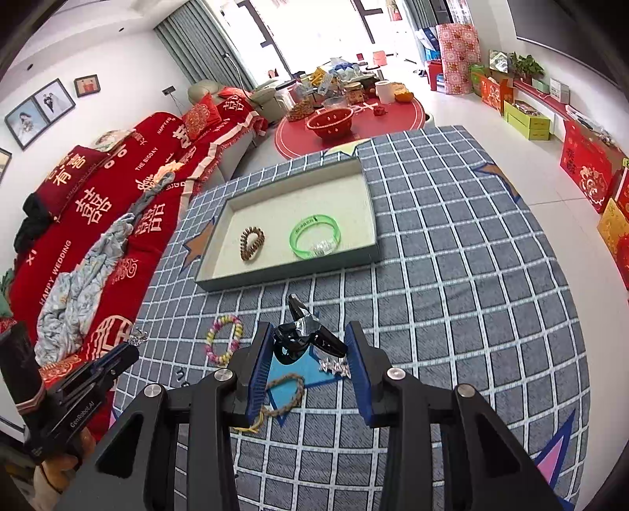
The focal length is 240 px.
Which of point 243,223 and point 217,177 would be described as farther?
point 217,177

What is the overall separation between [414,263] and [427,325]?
0.080m

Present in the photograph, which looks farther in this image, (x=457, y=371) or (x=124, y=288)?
(x=124, y=288)

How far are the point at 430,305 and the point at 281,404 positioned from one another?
197mm

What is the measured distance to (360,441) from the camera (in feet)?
0.609

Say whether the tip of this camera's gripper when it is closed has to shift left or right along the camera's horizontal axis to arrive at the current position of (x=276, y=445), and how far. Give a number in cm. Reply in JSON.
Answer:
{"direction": "left", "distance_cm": 3.5}

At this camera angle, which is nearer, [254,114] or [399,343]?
[399,343]

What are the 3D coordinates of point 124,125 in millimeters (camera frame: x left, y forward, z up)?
(1766, 1510, 1385)

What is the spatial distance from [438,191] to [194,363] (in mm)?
453

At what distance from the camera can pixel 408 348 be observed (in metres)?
0.223

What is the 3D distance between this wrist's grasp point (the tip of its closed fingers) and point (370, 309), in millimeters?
151

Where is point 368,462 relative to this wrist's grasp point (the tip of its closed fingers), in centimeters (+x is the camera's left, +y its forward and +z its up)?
(-5.6, 4.1, -14.7)

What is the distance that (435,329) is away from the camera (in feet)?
0.722

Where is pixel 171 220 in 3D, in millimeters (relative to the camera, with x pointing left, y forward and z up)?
(687, 1066, 242)

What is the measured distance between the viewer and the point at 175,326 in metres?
0.378

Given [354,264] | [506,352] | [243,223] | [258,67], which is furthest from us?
[258,67]

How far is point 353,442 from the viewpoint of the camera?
0.615 ft

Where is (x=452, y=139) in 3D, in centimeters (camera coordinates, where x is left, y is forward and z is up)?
(-29.2, 37.3, 26.1)

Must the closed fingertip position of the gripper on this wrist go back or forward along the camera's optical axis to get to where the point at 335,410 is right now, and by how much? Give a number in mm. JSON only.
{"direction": "forward", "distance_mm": 85}

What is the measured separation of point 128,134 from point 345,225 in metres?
2.068

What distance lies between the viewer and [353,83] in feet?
3.002

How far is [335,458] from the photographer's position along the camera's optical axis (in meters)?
0.182

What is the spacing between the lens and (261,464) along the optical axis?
200 mm

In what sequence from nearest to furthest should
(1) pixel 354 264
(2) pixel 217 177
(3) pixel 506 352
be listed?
(3) pixel 506 352 → (1) pixel 354 264 → (2) pixel 217 177

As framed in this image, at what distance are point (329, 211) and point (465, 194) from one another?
0.719 ft

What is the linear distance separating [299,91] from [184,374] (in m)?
1.469

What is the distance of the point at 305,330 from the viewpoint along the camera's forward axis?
118 mm
